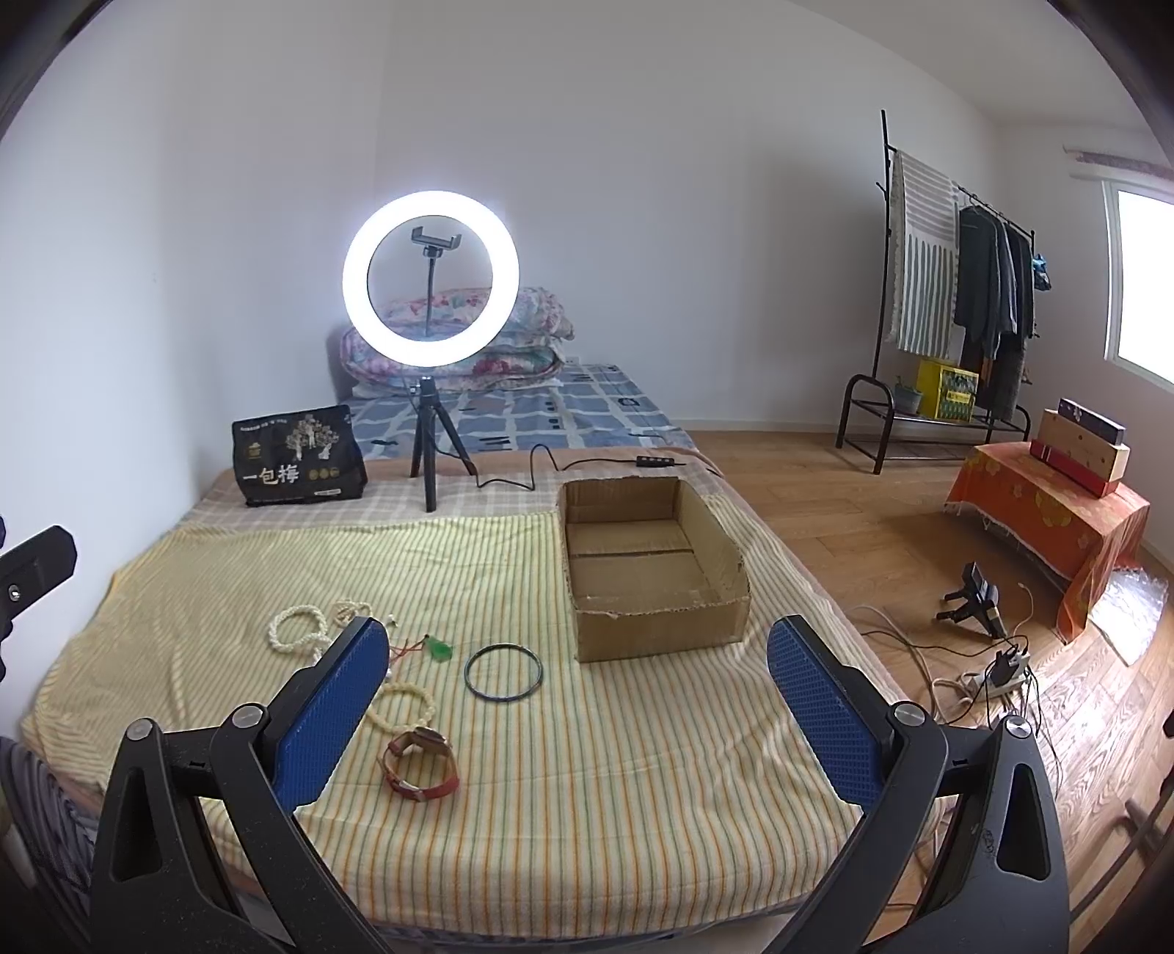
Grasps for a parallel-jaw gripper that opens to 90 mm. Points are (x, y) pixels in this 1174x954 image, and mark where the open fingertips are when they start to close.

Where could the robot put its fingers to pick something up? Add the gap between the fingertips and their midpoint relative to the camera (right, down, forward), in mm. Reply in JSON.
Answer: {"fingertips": [[373, 784], [467, 748]], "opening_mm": 77, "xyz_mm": [-113, 201, 266]}

